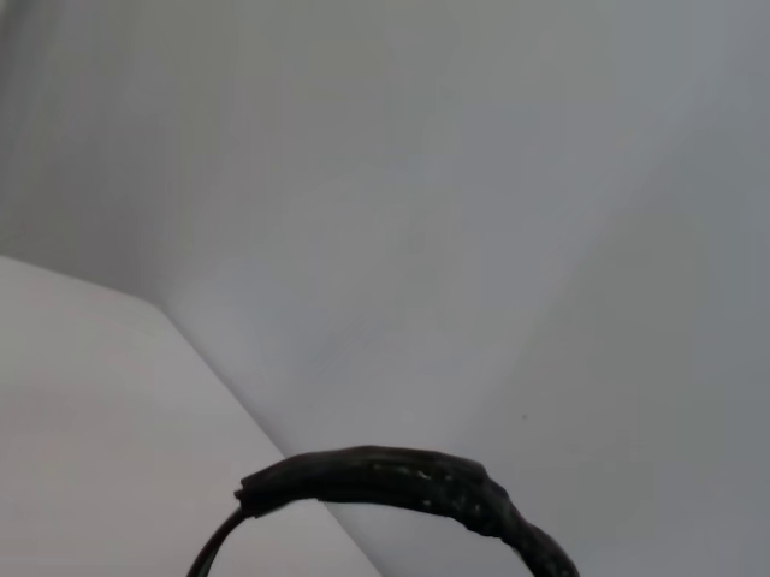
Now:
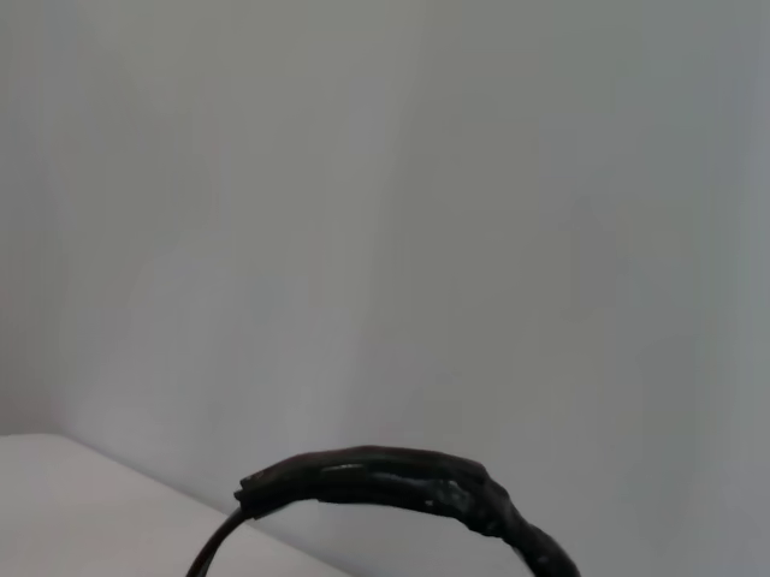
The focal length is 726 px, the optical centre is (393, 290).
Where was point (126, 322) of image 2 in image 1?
[267, 229]
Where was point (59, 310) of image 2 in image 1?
[204, 186]
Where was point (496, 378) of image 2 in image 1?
[655, 479]
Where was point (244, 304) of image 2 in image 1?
[397, 267]
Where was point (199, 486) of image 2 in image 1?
[276, 423]
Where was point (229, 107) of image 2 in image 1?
[467, 57]
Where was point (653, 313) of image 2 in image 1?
out of view
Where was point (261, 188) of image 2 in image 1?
[467, 156]
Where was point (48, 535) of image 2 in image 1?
[127, 422]
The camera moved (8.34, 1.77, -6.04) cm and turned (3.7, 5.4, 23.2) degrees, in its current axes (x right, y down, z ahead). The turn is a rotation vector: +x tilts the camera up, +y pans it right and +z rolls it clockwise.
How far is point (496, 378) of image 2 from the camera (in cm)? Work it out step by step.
In image 1: (655, 479)
Lens distortion: small
With the camera's turn undone = (655, 479) rotated by (-3.7, -5.4, -23.2) degrees = (645, 418)
Disparity in x = 645 - 496 = 149 px
Pixels from centre = 645 - 393 = 252 px
Depth = (focal length × move right - pixels from centre × move ahead) / disparity = (726 × 8.34 - 252 × (-6.04)) / 149 = (6054.84 - (-1522.08)) / 149 = 7576.92 / 149 = 50.9 cm
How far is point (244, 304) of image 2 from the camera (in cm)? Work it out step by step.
In image 1: (397, 267)
Lens distortion: small
With the camera's turn undone = (397, 267) rotated by (-3.7, -5.4, -23.2) degrees = (330, 327)
Disparity in x = 330 - 244 = 86 px
Pixels from centre = 330 - 393 = -63 px
Depth = (focal length × move right - pixels from centre × move ahead) / disparity = (726 × 8.34 - (-63) × (-6.04)) / 86 = (6054.84 - 380.52) / 86 = 5674.32 / 86 = 66.0 cm
